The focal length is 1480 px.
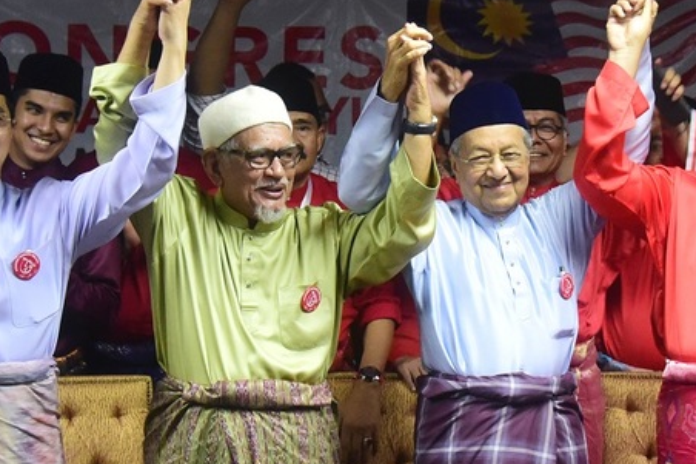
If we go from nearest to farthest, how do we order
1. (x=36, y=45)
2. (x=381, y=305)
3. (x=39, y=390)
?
(x=39, y=390) < (x=381, y=305) < (x=36, y=45)

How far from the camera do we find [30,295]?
314cm

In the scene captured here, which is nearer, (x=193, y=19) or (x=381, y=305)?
(x=381, y=305)

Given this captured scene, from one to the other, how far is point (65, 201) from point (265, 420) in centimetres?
65

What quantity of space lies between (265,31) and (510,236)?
2.36m

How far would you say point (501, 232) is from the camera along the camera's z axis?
345cm

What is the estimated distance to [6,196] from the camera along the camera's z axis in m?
3.23

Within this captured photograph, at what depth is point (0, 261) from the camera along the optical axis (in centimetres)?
314

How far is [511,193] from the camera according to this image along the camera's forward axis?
134 inches

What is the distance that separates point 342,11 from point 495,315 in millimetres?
2519

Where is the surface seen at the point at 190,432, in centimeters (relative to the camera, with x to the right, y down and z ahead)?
(-34, 43, 320)

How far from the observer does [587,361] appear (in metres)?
3.89

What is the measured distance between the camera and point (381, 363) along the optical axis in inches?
153

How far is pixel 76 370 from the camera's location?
4.18 metres

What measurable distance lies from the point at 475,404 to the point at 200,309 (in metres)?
0.65

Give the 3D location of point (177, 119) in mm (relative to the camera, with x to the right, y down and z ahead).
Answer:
(-359, -237, 3119)

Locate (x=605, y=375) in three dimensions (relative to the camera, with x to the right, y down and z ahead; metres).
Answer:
(0.75, 0.41, 4.27)

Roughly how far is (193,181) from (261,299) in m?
0.37

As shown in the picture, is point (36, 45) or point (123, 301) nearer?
point (123, 301)

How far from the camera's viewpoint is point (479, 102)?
3.45 m

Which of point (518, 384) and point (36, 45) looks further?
point (36, 45)

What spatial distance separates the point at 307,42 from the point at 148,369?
182 centimetres

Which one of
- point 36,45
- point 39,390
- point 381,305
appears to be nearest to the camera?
point 39,390
